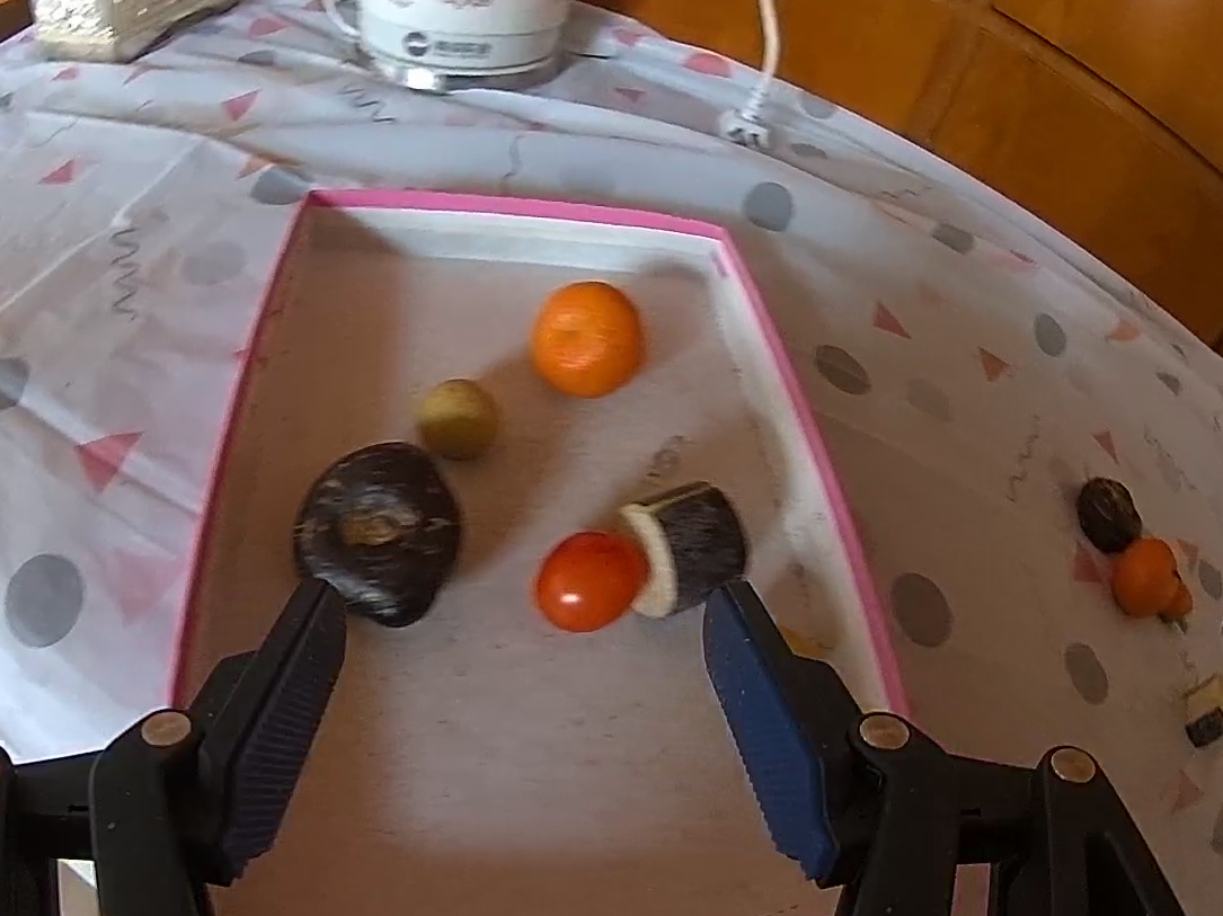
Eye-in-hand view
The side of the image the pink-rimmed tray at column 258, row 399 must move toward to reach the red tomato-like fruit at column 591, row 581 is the right.
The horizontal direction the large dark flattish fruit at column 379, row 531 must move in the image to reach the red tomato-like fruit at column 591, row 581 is right.
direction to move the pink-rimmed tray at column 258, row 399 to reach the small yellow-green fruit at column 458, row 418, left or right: right
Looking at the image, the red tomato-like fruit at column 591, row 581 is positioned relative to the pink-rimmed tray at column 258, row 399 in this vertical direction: down.
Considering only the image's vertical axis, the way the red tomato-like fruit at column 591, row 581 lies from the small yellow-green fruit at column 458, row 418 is down.
